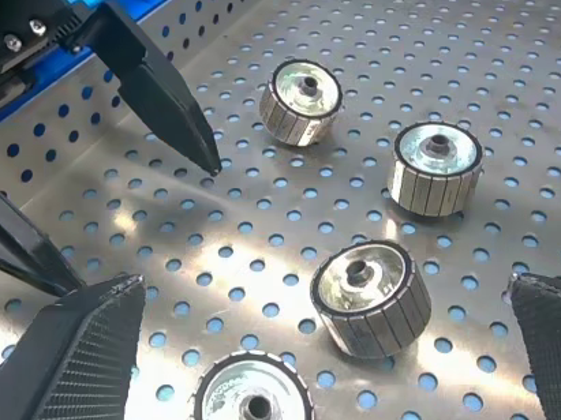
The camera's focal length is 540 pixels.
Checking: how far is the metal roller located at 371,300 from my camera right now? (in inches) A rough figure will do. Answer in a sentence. The metal roller located at 371,300 has a depth from the camera of 7 in.
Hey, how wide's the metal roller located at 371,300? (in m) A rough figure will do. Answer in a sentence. A gripper closing on the metal roller located at 371,300 needs an opening of about 0.04 m.
